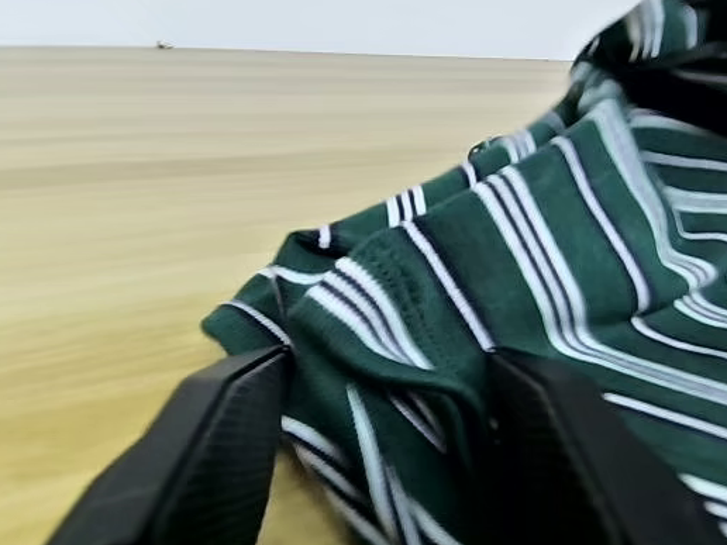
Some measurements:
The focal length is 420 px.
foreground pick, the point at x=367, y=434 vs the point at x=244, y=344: the point at x=367, y=434
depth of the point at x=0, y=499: 90 millimetres
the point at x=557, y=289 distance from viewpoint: 119 millimetres
